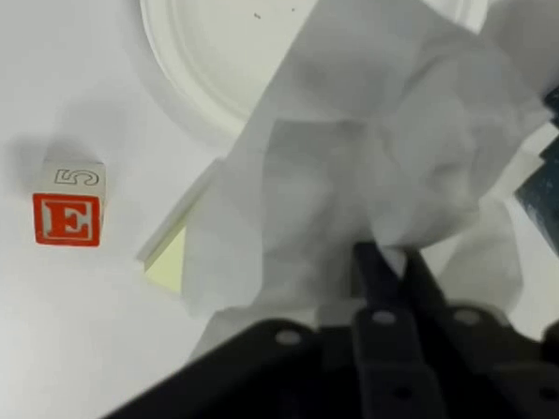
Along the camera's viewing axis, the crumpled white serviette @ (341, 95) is 15 centimetres out.
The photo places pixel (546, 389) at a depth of 10 centimetres.
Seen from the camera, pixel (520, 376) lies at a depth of 10 centimetres.
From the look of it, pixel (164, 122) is 33 centimetres from the camera.
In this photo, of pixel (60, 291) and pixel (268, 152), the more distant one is pixel (60, 291).
